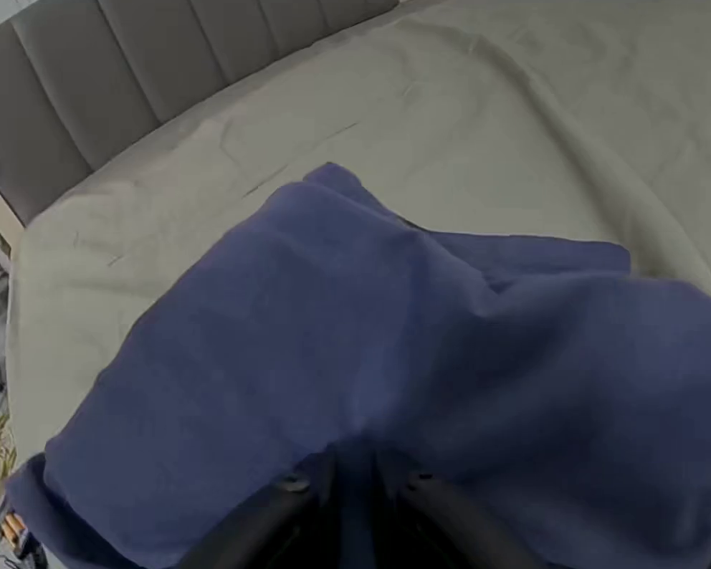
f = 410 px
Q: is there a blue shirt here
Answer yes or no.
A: yes
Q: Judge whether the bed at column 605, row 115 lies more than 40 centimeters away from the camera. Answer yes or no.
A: no
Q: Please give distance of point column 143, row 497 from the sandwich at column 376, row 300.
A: not in frame
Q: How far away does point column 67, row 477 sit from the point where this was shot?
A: 10.1 centimeters
